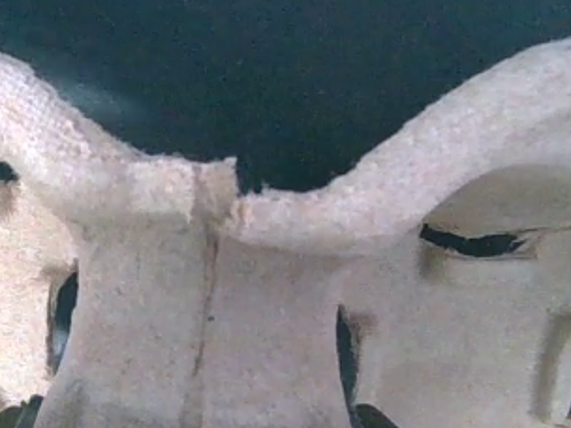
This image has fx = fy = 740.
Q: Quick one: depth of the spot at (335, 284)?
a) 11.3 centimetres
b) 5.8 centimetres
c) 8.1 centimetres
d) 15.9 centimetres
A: c
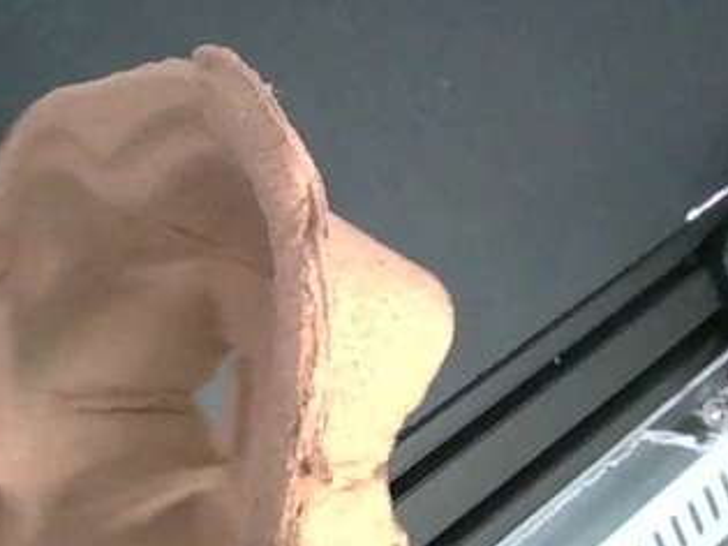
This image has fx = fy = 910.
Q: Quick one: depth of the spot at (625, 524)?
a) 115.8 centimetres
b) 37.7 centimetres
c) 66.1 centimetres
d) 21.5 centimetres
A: b
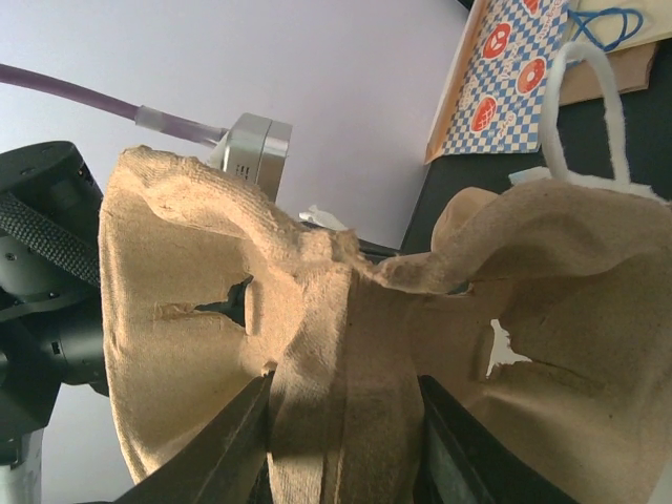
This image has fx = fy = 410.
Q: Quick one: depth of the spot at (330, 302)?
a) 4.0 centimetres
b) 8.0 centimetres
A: b
